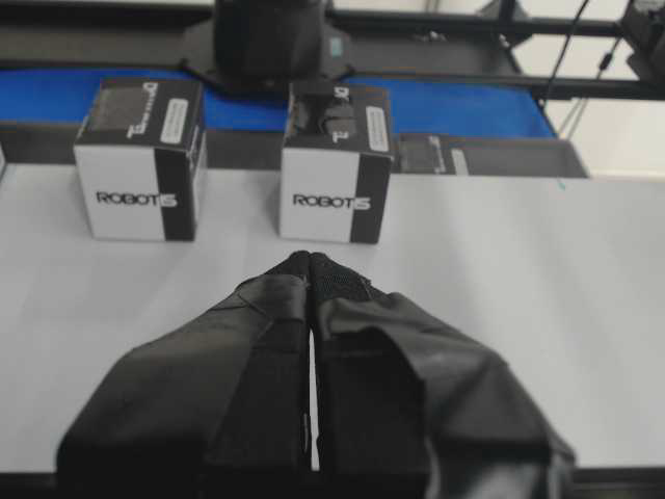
Estimate depth: the point at (311, 192). [inches] Return JSON.

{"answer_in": 11.9}

Find the depth of the point at (170, 228). [inches] Return JSON.

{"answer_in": 12.3}

ok so the point at (583, 80) and the point at (519, 297), which one is further away from the camera in this shot
Return JSON.

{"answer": "point at (583, 80)"}

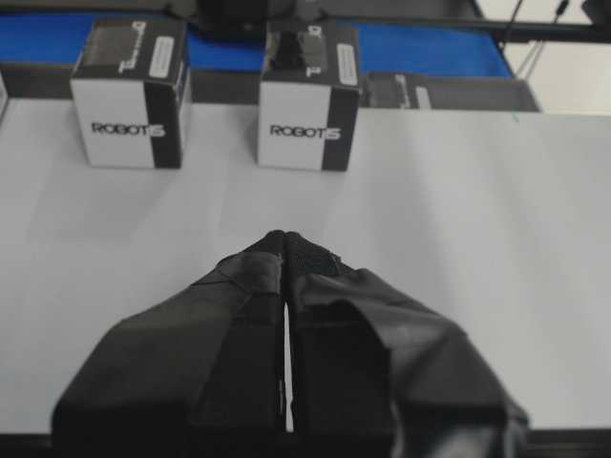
Estimate depth: the point at (396, 279). [inches] Return JSON.

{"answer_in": 11.0}

Find the depth of the point at (16, 423). [inches] Return JSON.

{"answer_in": 8.7}

ok so the point at (342, 250) and the point at (478, 91), which one is further away from the camera in this shot
Return JSON.

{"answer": "point at (478, 91)"}

